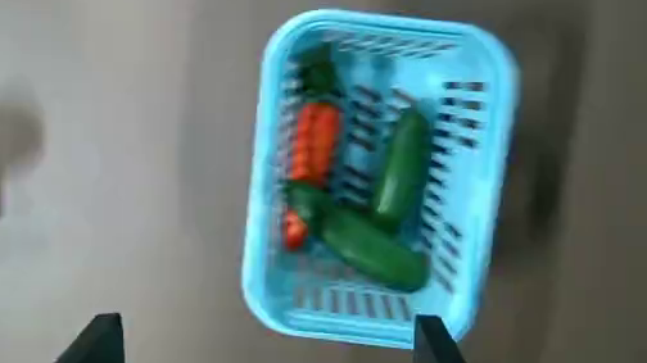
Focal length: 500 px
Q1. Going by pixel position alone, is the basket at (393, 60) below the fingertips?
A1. No.

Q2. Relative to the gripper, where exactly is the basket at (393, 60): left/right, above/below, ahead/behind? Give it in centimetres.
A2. Right: 11.0 centimetres, up: 10.2 centimetres, forward: 40.4 centimetres.

